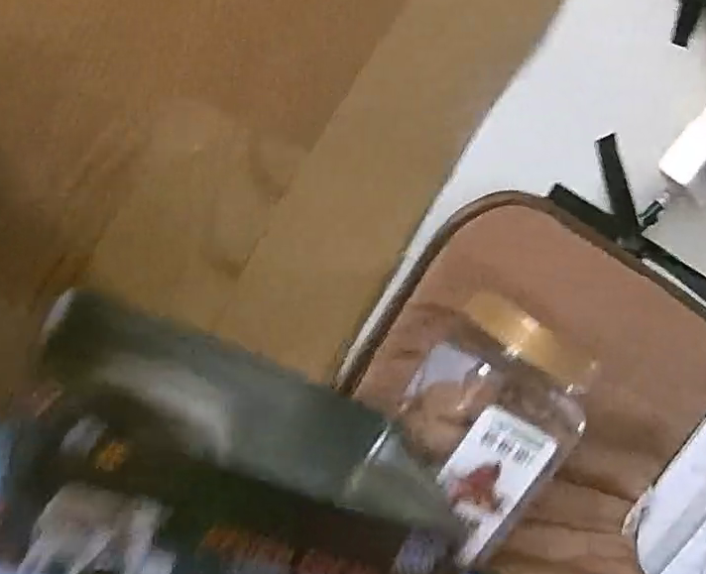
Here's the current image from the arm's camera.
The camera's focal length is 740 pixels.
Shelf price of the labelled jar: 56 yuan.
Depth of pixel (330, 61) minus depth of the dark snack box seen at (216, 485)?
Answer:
128 mm.
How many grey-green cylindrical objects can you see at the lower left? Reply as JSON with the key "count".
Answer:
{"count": 1}
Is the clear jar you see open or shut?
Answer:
The jar is shut, with its lid on.
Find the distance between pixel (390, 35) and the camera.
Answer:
400 mm.
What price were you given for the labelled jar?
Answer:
The labelled jar is priced at 56 yuan.
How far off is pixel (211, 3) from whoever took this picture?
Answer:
359 mm.
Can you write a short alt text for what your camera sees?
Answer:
A blurry, tilted view of a clear jar with a white label resting on a brown surface with rounded corners.
